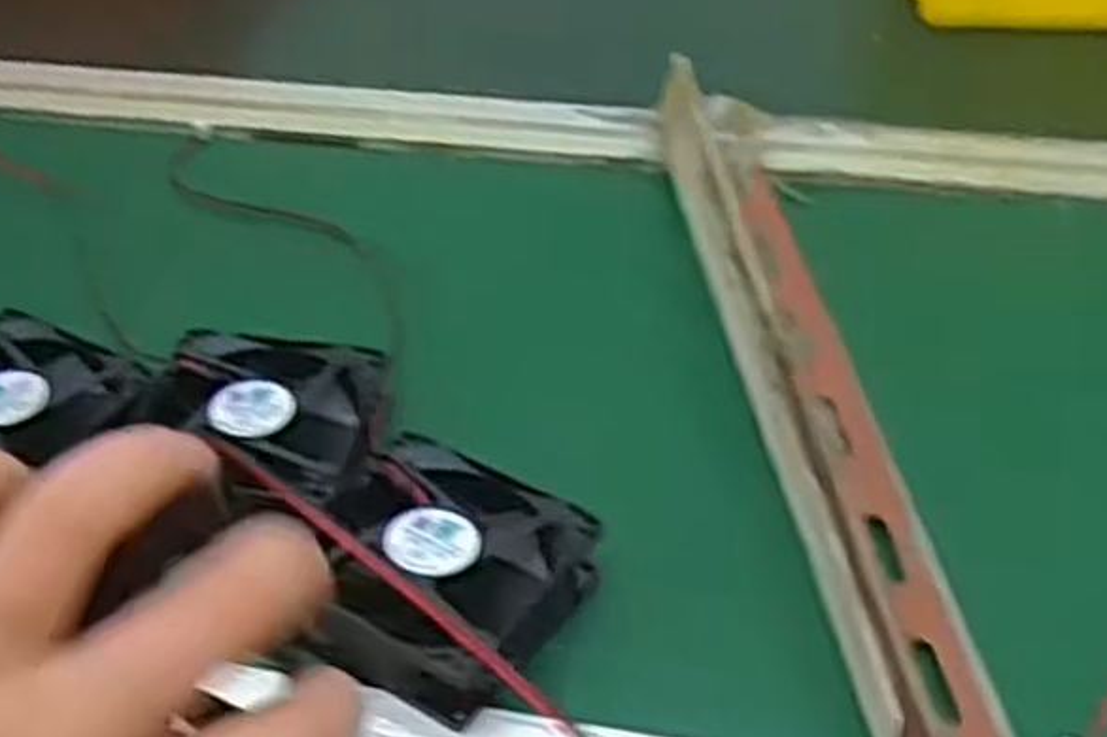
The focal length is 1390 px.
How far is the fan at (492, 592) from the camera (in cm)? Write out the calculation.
Edge pixels: (331, 504), (569, 622)
Real size ≈ 8.4 cm
Size in the image = sqrt((569 - 331)^2 + (622 - 504)^2) = 266 px
Distance = focal length * real size / size in the image = 1390 * 8.4 / 266 = 43.9 cm
